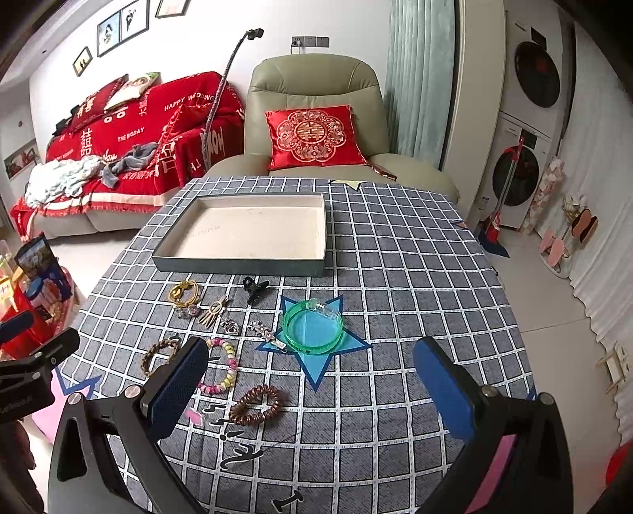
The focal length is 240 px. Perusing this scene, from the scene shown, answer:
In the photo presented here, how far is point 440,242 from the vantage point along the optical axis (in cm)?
44.1

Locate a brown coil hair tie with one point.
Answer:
(257, 404)

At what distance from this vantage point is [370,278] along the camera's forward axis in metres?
0.373

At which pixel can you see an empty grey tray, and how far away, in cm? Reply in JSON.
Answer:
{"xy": [241, 268], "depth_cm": 36.4}

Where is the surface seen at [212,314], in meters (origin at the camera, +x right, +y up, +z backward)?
(-0.136, -0.062, -0.317)

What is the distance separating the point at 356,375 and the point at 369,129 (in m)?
1.232

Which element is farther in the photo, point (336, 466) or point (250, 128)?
point (250, 128)

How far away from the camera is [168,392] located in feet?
0.218

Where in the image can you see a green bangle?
(313,327)

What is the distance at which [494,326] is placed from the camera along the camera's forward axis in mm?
296

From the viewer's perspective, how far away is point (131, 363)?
0.829 ft

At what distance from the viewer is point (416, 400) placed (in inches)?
9.21

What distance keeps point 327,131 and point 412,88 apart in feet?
1.782

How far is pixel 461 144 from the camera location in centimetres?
90.1

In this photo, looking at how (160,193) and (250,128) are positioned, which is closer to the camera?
(160,193)

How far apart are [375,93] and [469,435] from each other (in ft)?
4.847

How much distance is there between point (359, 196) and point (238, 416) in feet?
1.717

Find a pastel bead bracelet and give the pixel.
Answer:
[226, 370]

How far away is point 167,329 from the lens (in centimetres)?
29.8

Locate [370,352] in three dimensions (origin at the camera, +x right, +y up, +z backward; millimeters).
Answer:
(75, -102, -284)

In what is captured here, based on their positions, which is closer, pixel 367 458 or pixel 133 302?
pixel 367 458

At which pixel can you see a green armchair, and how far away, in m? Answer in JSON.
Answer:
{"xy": [313, 99], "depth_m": 1.067}
